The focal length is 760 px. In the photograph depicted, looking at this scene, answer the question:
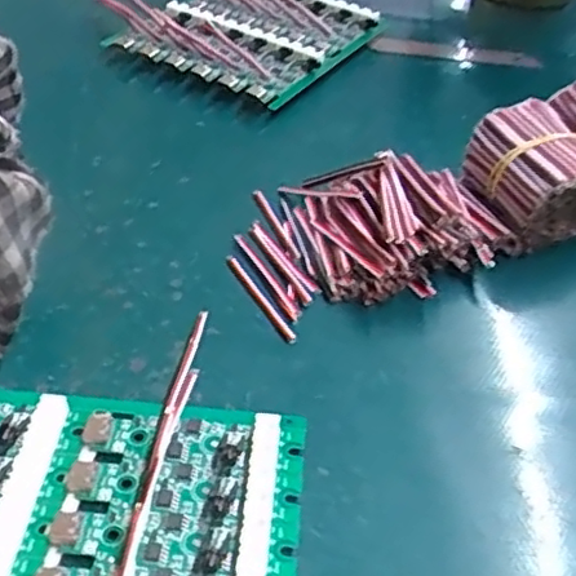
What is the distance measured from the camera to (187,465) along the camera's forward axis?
212 millimetres

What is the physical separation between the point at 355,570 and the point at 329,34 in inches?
11.88

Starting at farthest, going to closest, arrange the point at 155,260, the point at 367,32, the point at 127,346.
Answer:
the point at 367,32
the point at 155,260
the point at 127,346

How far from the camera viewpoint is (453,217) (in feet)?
0.870

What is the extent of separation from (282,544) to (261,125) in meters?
0.218

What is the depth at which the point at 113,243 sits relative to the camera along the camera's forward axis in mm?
291

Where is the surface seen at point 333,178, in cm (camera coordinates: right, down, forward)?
(1.8, -4.3, 30.4)

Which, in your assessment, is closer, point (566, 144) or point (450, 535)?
point (450, 535)

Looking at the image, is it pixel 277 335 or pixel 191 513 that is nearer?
pixel 191 513

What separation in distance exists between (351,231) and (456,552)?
4.90 inches

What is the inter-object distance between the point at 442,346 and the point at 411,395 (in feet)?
0.092

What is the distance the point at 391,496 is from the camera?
0.690 feet

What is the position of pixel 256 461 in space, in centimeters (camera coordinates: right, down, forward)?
(-0.9, 4.8, 21.0)

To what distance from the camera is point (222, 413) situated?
0.745 feet

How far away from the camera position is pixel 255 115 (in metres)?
0.364

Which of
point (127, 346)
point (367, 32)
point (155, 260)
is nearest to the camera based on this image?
point (127, 346)

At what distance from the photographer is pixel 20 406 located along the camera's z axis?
0.743 ft

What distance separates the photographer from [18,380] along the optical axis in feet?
0.773

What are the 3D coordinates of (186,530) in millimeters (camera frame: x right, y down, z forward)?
(-27, 64, 198)

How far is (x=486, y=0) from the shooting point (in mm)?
474

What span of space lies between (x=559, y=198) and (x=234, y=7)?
231mm

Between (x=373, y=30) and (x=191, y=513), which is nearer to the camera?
(x=191, y=513)

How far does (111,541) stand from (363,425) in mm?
79
